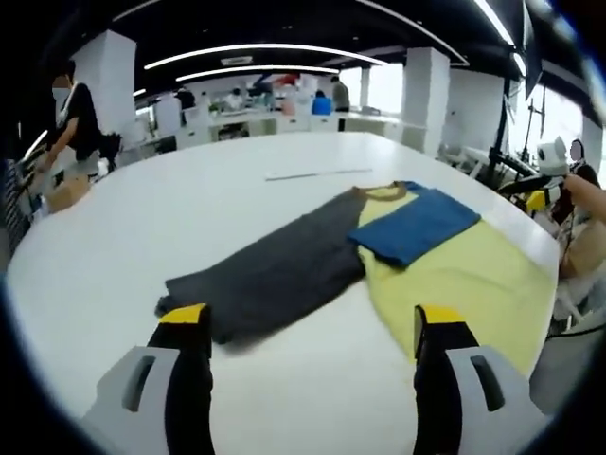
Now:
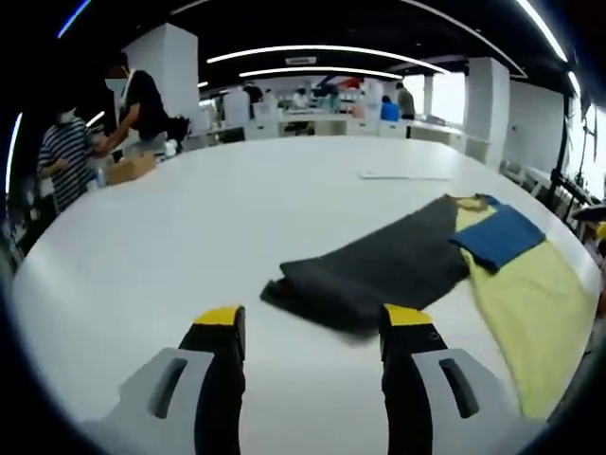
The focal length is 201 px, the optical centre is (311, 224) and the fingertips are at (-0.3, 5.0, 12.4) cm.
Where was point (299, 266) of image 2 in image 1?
[183, 282]
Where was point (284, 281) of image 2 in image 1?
[169, 297]
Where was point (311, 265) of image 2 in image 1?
[196, 279]
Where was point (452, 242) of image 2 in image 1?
[350, 240]
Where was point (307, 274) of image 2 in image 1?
[191, 288]
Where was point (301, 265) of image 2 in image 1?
[185, 280]
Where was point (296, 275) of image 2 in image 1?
[180, 290]
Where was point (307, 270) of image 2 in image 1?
[191, 285]
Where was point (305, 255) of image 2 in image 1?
[194, 269]
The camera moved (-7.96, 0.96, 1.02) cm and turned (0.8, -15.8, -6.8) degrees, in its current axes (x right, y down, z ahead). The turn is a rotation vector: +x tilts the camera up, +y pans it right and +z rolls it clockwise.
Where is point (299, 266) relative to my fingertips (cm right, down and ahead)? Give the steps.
Same point in image 1: (183, 282)
Lens distortion: too large to triangulate
Estimated depth ≈ 21.7 cm
Right of the camera ≈ -1.3 cm
Down from the camera ≈ 4.7 cm
From the fingertips = (right, down, depth) − fingertips = (-1.3, 4.7, 21.7) − (-0.3, 5.0, 12.4) = (-1.0, -0.3, 9.3) cm
Between the fingers? no
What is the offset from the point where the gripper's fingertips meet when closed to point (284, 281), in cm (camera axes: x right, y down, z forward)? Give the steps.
Same point in image 1: (169, 297)
Lens distortion: too large to triangulate
Estimated depth ≈ 20.2 cm
Right of the camera ≈ -2.8 cm
Down from the camera ≈ 5.9 cm
From the fingertips = (right, down, depth) − fingertips = (-2.8, 5.9, 20.2) − (-0.3, 5.0, 12.4) = (-2.5, 0.9, 7.8) cm
Between the fingers? no
